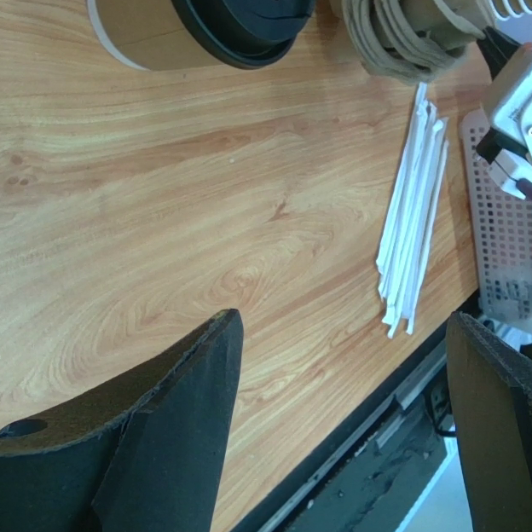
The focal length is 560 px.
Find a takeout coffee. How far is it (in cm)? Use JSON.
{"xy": [202, 0], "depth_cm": 25.1}
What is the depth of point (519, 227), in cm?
67.0
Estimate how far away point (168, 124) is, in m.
0.35
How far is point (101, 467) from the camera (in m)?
0.06
